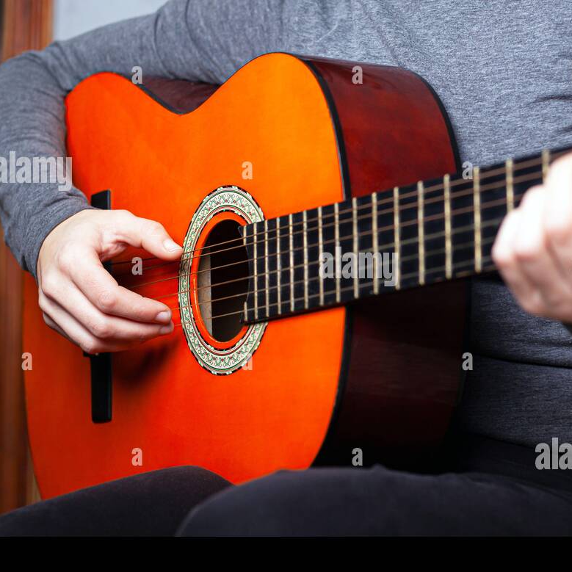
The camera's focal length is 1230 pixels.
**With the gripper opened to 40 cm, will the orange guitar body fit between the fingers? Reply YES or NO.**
YES

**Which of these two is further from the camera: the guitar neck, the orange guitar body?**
orange guitar body

